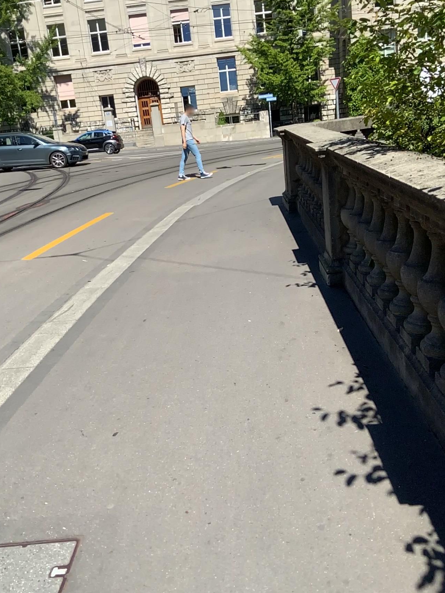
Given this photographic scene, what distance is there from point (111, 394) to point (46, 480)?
0.72 m

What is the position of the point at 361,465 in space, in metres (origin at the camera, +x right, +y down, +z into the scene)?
(0.55, 0.67, 2.21)

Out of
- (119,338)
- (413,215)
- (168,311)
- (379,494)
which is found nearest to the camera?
(379,494)

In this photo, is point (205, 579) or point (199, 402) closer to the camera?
point (205, 579)

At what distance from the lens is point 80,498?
224 centimetres

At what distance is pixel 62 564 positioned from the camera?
194 cm

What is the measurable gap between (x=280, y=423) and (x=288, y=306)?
1561 millimetres

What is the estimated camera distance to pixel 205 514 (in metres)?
2.07

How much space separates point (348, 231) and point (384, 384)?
5.17 ft

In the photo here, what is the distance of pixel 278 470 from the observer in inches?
88.5

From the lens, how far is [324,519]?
1.96 metres

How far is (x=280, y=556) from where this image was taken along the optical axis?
6.01 feet

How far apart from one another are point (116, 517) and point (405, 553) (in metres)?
1.04

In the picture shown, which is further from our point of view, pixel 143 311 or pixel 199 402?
pixel 143 311

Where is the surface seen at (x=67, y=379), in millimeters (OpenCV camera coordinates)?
(-916, 490, 3289)

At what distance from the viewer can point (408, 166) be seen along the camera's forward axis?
2.35 m

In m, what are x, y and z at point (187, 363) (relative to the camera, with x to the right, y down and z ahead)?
(-0.21, 0.40, 3.30)

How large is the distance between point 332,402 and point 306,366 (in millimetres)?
430

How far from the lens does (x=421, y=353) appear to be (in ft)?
8.12

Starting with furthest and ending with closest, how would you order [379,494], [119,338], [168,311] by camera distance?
[168,311], [119,338], [379,494]

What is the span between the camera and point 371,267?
3573 mm

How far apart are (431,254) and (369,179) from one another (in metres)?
1.02

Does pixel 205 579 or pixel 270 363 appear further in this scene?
pixel 270 363
